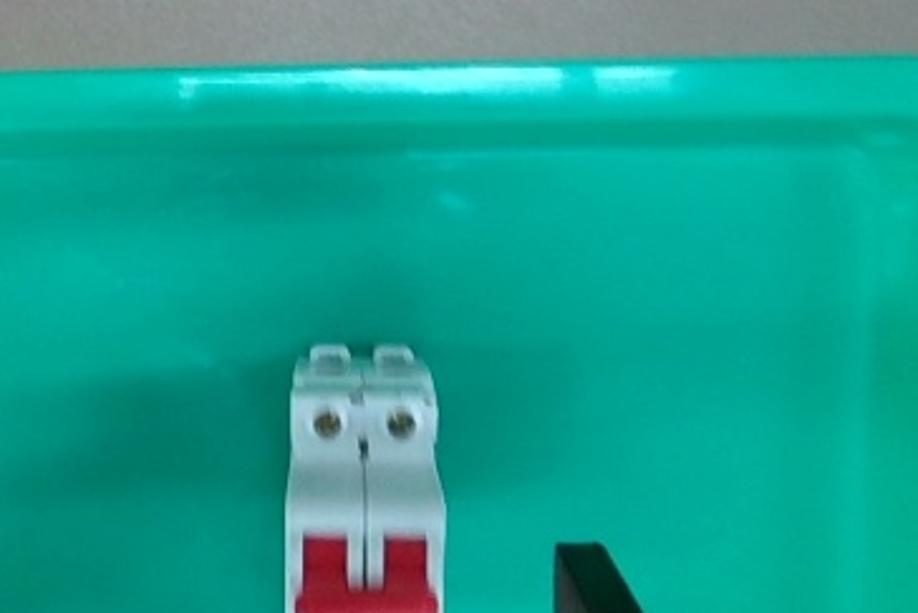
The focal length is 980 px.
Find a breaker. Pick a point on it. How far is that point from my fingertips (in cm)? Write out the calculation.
Where the fingertips would meet: at (267, 563), depth ≈ 16.4 cm
Breaker: at (366, 548), depth ≈ 21.5 cm
Forward = object depth - fingertip depth = 21.5 - 16.4 = 5.1 cm
Right of the fingertips ≈ 1.9 cm
Down from the fingertips ≈ 1.5 cm
Straight-line distance = √(forward² + right² + down²) = √(5.1² + 1.9² + 1.5²) = 5.6 cm
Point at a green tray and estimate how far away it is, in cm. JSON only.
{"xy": [23, 283], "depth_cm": 27.4}
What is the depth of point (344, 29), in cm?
26.4
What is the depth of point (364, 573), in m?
0.21
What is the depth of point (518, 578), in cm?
28.6
